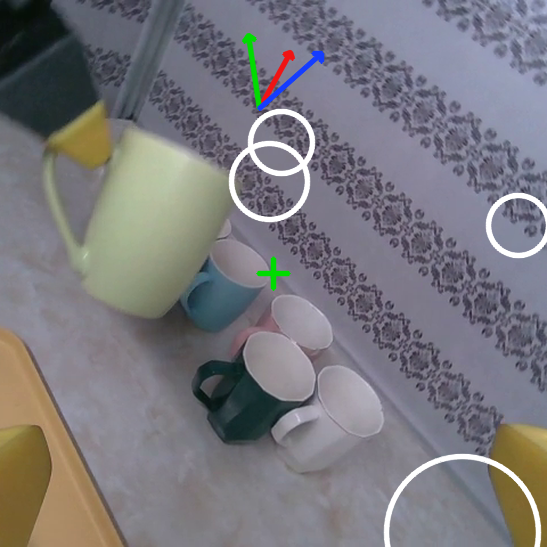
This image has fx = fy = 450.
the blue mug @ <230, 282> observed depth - 51.7 centimeters.
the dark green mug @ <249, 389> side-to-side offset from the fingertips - Left: 1.7 centimeters.
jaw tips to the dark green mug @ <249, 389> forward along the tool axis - 26.4 centimeters.
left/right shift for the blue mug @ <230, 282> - Left: 4.2 centimeters.
